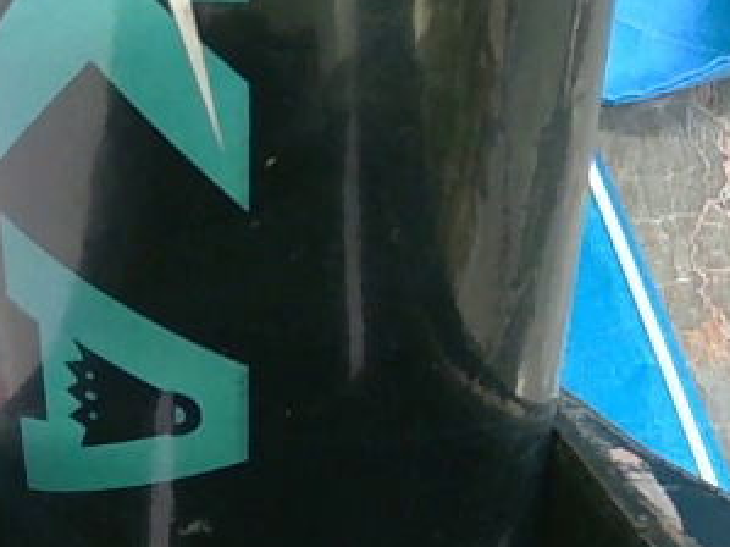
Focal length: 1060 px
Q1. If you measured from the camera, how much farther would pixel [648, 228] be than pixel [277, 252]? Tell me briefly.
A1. The depth of pixel [648, 228] exceeds that of pixel [277, 252] by 20.2 centimetres.

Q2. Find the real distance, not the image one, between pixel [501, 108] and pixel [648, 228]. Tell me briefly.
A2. Measured in 3D, the distance from pixel [501, 108] to pixel [648, 228] is 21.0 centimetres.

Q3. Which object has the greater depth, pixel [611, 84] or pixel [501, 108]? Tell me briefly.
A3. Of pixel [611, 84] and pixel [501, 108], the one sitting further away is pixel [611, 84].

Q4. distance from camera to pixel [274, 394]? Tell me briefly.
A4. Along the camera's viewing axis, pixel [274, 394] is 8.6 centimetres out.

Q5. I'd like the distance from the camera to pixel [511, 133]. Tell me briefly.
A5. Looking through the camera, pixel [511, 133] is about 8.4 centimetres away.

